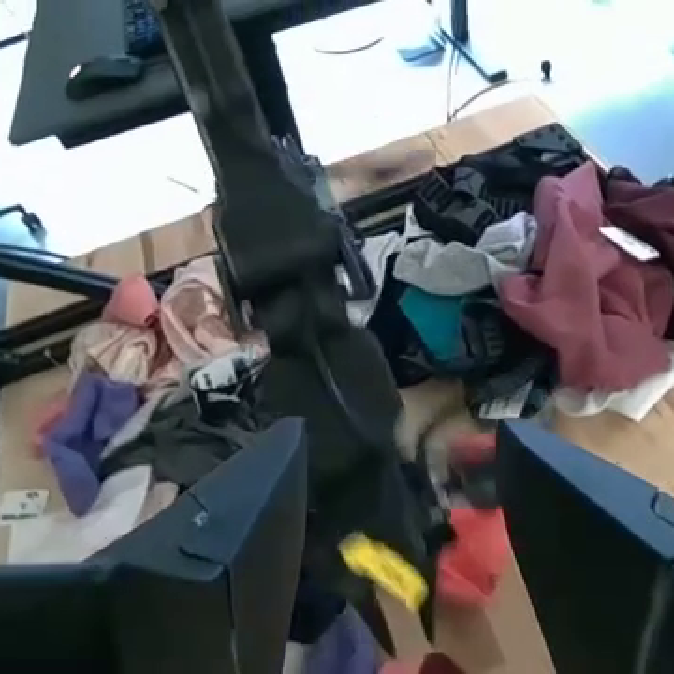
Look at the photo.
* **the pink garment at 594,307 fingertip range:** 0.421 metres
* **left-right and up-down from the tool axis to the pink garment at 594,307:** right 0.179 metres, then down 0.094 metres
